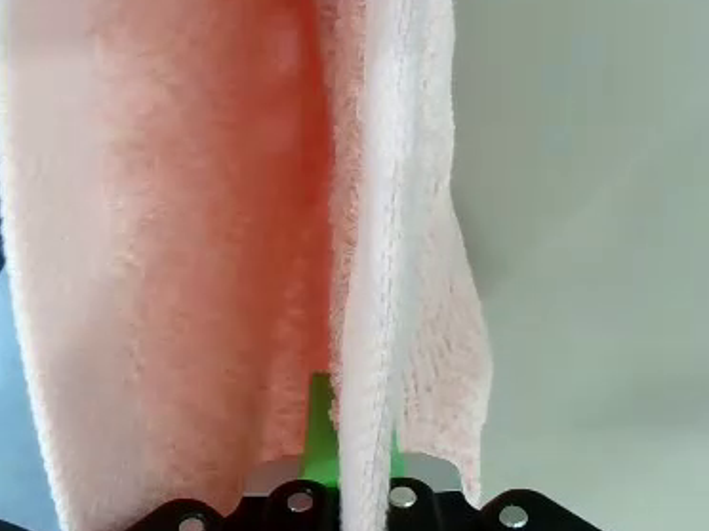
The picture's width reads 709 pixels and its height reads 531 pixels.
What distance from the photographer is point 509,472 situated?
0.45 metres

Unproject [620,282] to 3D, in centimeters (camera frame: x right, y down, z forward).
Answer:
(16.1, 1.2, 39.8)

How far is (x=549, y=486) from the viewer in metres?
0.45

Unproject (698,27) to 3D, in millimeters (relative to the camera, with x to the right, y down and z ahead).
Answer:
(197, -134, 345)

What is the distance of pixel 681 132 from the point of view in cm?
36.4

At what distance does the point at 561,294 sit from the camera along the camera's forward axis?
0.41 meters

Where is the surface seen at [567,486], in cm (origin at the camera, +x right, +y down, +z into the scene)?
(14.5, 15.2, 44.3)

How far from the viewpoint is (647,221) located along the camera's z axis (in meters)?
0.38

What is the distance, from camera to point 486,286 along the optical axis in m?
0.42

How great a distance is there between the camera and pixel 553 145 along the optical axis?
1.277ft

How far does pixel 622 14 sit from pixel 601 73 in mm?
37

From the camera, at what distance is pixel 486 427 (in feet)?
1.47

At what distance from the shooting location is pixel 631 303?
39.9cm
